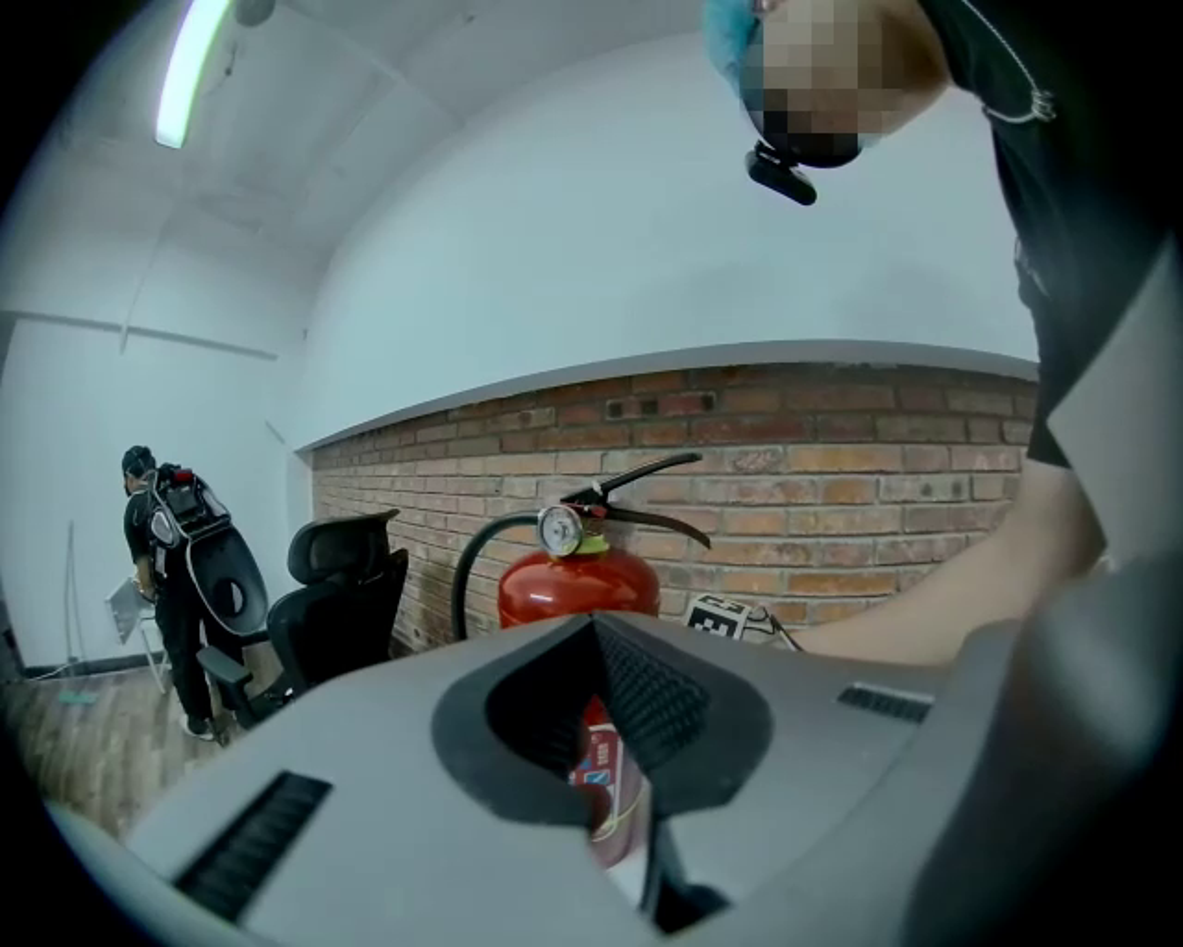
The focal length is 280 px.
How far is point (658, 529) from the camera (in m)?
0.562
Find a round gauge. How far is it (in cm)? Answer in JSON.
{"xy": [561, 529], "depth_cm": 19.7}
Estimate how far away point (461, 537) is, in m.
0.806
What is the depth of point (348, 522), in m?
0.513
